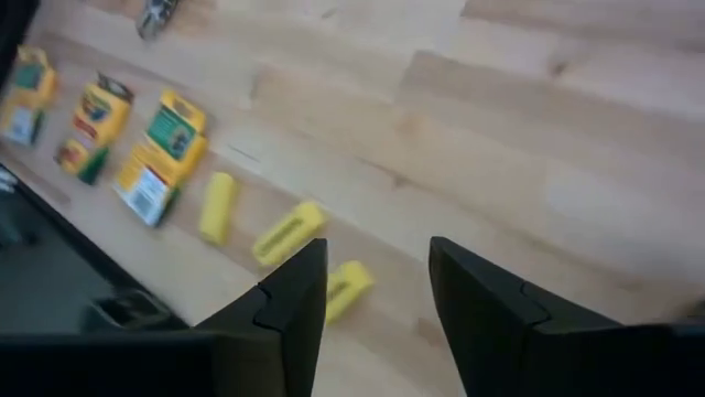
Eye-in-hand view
The surface at column 293, row 75 nearer to the lens than the surface at column 550, row 28? True or false? False.
Could you estimate how far the surface at column 125, row 180 is from the camera? 34.5 centimeters.
Estimate the distance from the camera to the surface at column 213, row 184. 30.1 centimeters.
Camera distance of the surface at column 407, row 51? 26.4 centimeters.
Estimate how far from the lens the surface at column 226, row 32 is. 33.7 centimeters.
